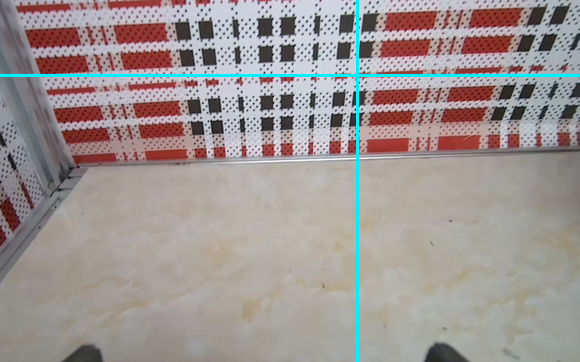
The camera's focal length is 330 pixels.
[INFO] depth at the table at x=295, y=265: 33.4 centimetres.
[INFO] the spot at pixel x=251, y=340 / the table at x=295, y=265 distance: 8.4 centimetres.
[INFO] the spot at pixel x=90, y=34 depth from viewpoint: 42.1 centimetres.
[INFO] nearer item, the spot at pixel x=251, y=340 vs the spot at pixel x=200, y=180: The spot at pixel x=251, y=340.
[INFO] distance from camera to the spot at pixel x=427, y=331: 28.4 centimetres.
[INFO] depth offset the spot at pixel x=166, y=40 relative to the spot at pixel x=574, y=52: -7.6 centimetres.
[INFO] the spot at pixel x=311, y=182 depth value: 45.5 centimetres.
